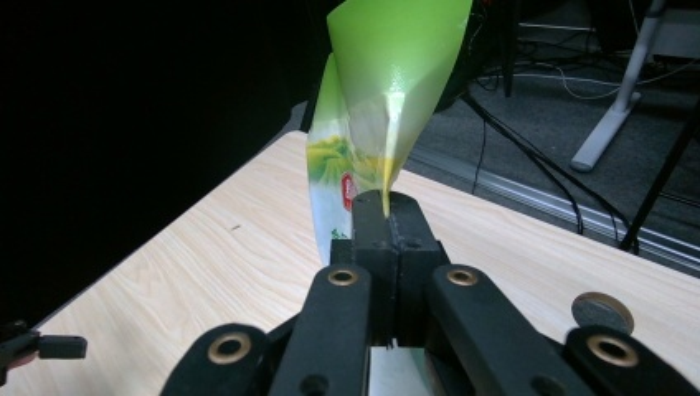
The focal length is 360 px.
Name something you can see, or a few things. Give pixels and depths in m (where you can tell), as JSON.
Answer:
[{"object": "round metal disc", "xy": [603, 312], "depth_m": 0.363}, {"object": "bag", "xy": [375, 106]}, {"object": "white leg", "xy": [616, 106], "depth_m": 1.353}]

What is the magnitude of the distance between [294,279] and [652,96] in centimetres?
170.4

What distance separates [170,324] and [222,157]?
0.938 metres

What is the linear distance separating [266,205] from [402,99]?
47.3 centimetres

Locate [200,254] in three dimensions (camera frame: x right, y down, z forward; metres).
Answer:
(-0.212, 0.082, 0.510)

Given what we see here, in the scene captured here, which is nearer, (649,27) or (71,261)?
(71,261)

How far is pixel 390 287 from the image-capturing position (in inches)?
3.21

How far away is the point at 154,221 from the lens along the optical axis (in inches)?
44.54

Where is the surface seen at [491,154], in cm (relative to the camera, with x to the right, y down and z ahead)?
(55.9, -17.1, 141.3)

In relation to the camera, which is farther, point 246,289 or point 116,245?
point 116,245

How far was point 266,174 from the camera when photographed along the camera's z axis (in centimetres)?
60.5

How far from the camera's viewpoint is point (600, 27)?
1600 mm

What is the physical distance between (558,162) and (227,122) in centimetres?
120.9

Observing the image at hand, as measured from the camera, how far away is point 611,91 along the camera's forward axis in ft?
4.946

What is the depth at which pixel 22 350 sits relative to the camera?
0.336 metres

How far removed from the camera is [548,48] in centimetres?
184.1

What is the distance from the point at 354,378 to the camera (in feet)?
0.161

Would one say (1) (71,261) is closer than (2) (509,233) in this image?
No
